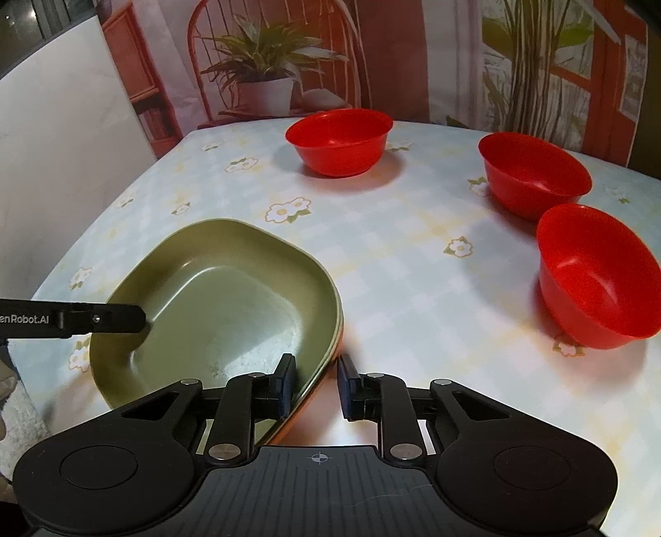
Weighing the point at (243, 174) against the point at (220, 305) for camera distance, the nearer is the point at (220, 305).
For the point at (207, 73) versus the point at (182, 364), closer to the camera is the point at (182, 364).
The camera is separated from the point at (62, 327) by 13 cm.
